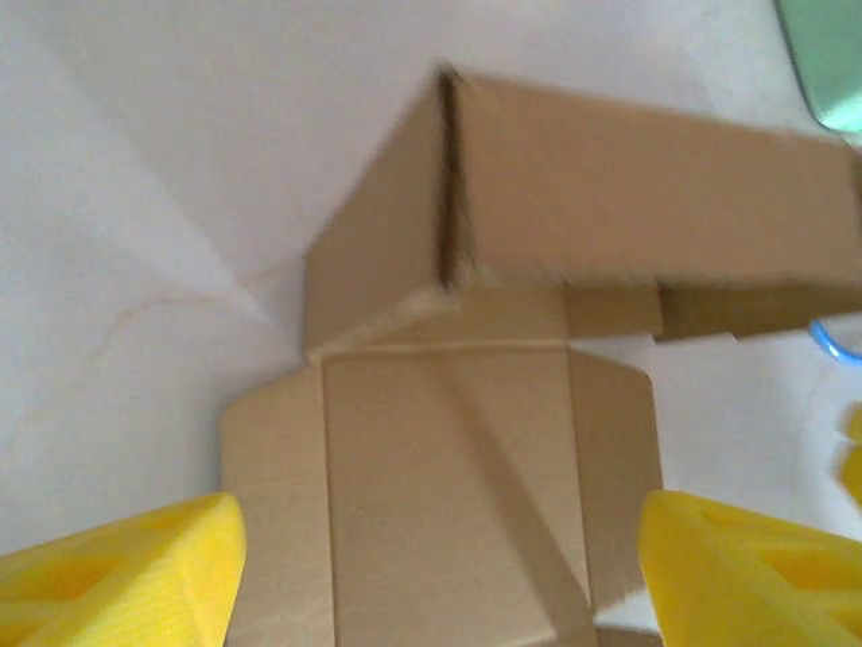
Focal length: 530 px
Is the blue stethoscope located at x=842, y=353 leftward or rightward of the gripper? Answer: right
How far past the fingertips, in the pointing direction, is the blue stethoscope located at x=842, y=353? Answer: approximately 285 millimetres
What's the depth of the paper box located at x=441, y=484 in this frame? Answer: approximately 261 millimetres
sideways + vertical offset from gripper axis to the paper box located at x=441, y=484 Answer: right 2 millimetres / down 113 millimetres
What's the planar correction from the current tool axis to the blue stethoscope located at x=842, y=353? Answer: right 311 millimetres / down 124 millimetres
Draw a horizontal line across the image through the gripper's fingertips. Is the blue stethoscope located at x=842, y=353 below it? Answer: no
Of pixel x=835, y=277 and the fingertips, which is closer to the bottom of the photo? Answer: the fingertips
